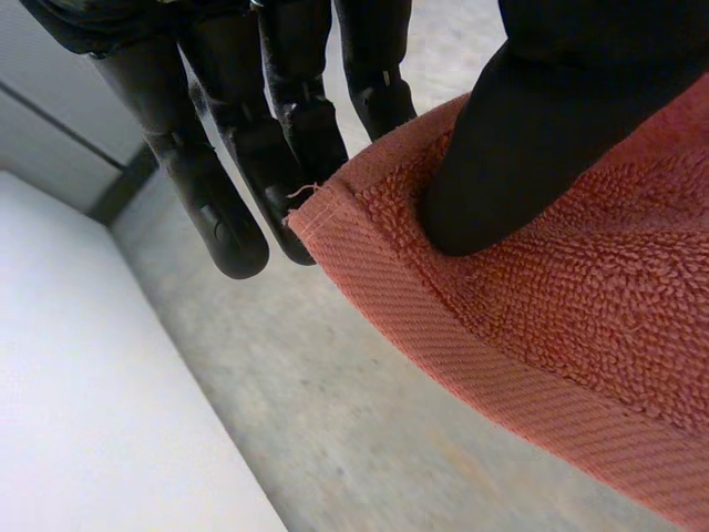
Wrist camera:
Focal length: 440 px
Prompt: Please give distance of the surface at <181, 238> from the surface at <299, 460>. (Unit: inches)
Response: Around 23.1 in

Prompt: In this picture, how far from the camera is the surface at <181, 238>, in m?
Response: Around 0.966 m

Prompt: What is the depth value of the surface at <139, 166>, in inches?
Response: Around 44.8 in

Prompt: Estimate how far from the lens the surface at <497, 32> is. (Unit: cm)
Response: Around 78.1 cm

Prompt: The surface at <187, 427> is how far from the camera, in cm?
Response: Around 63.3 cm

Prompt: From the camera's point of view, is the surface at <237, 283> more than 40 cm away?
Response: Yes

